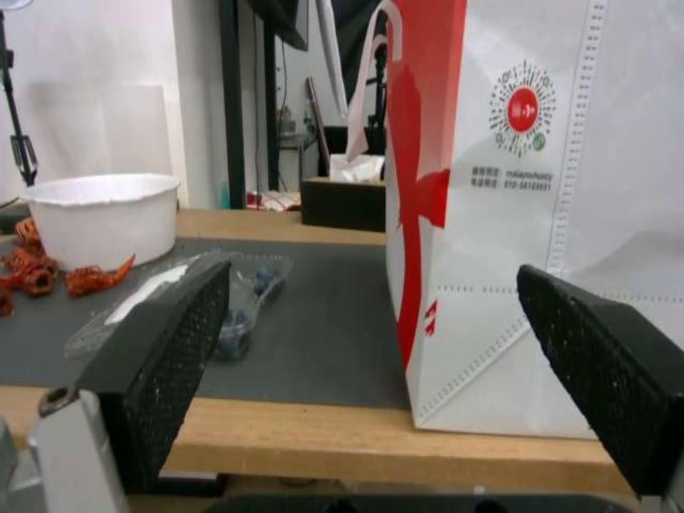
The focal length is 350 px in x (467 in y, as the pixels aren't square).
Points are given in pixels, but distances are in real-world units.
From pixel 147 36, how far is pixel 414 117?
0.809m

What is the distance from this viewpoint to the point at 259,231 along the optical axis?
736 millimetres

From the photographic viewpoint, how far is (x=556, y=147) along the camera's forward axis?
0.708ft

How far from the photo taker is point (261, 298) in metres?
0.442

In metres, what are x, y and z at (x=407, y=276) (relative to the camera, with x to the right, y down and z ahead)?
(0.057, 0.013, 0.300)

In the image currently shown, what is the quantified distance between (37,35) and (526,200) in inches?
43.49

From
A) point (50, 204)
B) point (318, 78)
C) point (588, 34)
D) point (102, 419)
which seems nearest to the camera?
point (102, 419)

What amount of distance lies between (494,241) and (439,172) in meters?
0.052

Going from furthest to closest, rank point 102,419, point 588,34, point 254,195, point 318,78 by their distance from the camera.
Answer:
point 318,78, point 254,195, point 588,34, point 102,419

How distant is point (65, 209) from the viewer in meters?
0.486

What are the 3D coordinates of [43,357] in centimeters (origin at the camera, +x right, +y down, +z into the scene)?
(-31.1, 7.9, 35.6)

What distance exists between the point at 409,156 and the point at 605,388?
0.714 feet

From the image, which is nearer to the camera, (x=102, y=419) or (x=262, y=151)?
(x=102, y=419)

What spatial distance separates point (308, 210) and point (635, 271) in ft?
2.051

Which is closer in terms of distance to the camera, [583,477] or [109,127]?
[583,477]

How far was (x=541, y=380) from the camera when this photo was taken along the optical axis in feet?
0.807

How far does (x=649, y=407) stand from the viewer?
69 mm

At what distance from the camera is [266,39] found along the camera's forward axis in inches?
52.60

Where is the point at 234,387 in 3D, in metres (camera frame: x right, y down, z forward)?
(-0.101, 0.092, 0.323)

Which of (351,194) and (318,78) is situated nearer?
(351,194)

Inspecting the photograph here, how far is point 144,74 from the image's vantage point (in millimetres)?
827

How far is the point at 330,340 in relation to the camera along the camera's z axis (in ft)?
1.277

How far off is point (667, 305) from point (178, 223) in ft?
2.661
